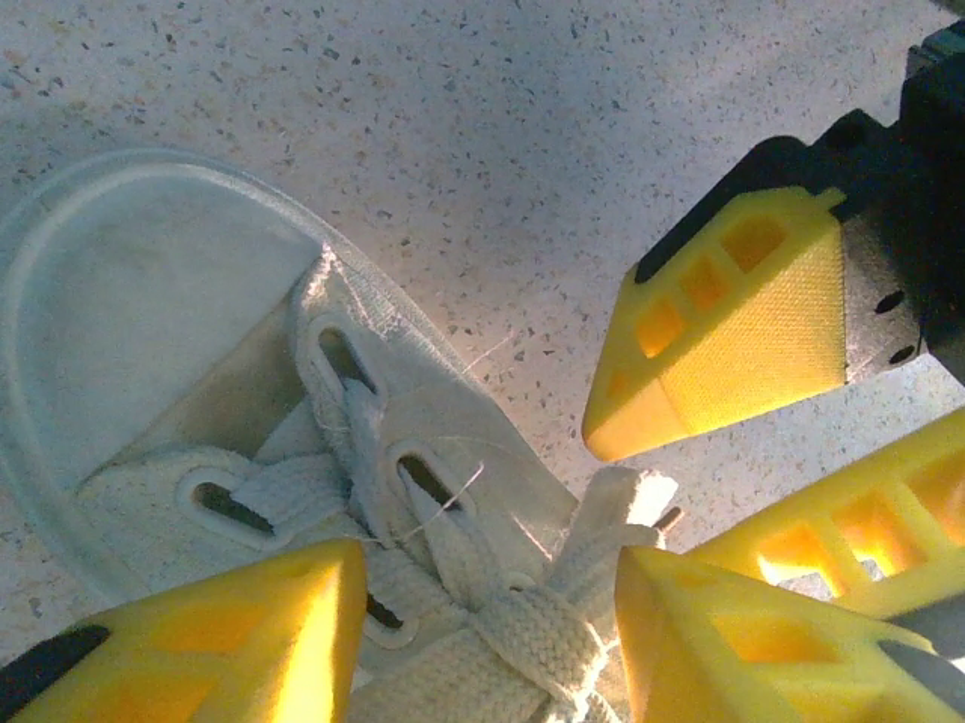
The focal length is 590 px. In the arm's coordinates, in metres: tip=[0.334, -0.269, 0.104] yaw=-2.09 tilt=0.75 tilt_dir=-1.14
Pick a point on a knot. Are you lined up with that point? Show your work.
Knot: at (531, 625)
Going straight down, the gripper lands at: (437, 551)
Gap right in the picture ≈ 0.011 m
Gap up in the picture ≈ -0.011 m
Picture right, in the arm's axes = (cos(yaw), sin(yaw)) = (cos(-2.09), sin(-2.09)) = (-0.496, -0.868)
Picture up, in the arm's axes = (-sin(yaw), cos(yaw)) = (0.868, -0.496)
Move = gap right * picture right + gap up * picture up = 0.011 * (-0.496, -0.868) + (-0.011) * (0.868, -0.496) = (-0.015, -0.004) m
New position = tip + move = (0.334, -0.269) + (-0.015, -0.004) = (0.319, -0.273) m
Length of the move = sqrt((-0.015)^2 + (-0.004)^2) = 0.016 m
Lined up (within 0.02 m)? 0.016 < 0.02, so yes
